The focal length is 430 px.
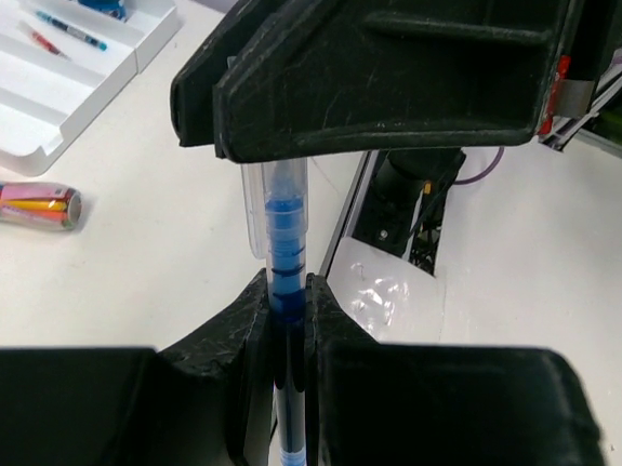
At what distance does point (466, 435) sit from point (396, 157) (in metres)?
0.49

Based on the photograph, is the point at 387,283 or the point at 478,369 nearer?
the point at 478,369

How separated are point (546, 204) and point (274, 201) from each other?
68.0cm

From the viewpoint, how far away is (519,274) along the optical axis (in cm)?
57.4

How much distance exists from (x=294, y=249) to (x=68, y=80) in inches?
23.66

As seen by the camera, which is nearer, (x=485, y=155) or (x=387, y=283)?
(x=387, y=283)

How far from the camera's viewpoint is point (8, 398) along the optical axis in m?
0.03

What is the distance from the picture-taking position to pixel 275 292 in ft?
0.35

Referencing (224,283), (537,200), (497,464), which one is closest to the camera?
(497,464)

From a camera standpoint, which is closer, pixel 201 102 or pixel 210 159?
pixel 201 102

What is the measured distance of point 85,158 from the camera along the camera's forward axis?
0.51 m

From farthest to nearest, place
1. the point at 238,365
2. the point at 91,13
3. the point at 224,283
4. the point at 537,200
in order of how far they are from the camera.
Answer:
the point at 537,200, the point at 91,13, the point at 224,283, the point at 238,365

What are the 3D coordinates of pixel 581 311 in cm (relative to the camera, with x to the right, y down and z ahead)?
(36.2, 10.6, 56.4)

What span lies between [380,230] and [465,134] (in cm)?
44.8

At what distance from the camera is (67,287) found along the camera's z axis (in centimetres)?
42.5

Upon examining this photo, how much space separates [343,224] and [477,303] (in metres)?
0.20

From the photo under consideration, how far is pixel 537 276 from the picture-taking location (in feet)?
1.90

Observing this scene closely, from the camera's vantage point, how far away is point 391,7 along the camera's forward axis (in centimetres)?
7.9

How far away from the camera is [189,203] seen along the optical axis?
51.0 cm

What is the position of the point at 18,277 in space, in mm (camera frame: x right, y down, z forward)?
(-292, 44, 419)

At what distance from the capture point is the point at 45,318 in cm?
40.5

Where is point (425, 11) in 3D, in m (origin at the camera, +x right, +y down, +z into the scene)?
(0.023, -0.044, 0.083)
